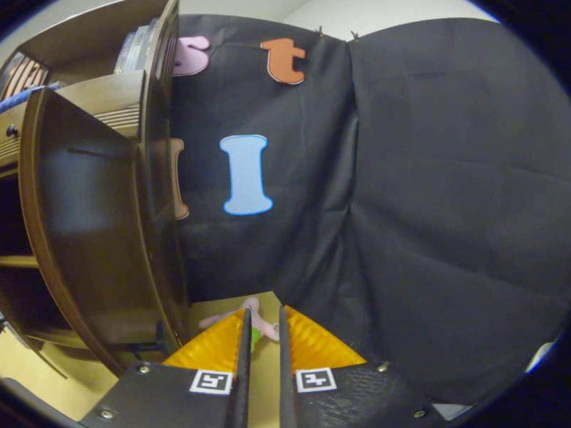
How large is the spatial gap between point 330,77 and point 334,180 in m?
0.503

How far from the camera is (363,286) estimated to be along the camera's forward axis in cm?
87.7

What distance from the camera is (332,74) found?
77.1cm

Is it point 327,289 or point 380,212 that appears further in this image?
point 327,289

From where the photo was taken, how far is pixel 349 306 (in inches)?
36.71

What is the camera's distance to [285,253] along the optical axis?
82.7 centimetres

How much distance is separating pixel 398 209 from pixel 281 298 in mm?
584

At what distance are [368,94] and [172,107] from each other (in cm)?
72.2

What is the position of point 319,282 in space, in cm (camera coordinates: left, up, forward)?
(-15.0, -33.2, 92.6)

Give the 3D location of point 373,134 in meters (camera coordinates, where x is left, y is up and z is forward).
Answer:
(-0.336, 0.334, 0.758)

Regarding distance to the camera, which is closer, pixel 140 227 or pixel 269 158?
pixel 140 227

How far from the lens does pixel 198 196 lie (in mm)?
661

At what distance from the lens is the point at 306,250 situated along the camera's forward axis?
861 millimetres

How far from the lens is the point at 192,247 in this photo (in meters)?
0.677

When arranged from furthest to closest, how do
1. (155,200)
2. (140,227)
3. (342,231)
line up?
(342,231) → (155,200) → (140,227)

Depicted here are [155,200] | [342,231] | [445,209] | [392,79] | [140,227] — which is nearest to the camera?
[140,227]

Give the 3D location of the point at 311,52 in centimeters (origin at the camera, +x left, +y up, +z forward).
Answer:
(-13.3, 77.4, 72.6)

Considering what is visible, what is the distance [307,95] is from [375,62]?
354 millimetres

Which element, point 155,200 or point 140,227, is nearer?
point 140,227

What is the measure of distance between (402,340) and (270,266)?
62.2 cm

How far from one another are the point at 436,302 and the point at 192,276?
81.2 centimetres

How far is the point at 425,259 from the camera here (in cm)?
60.2

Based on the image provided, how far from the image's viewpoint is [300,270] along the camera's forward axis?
0.864m
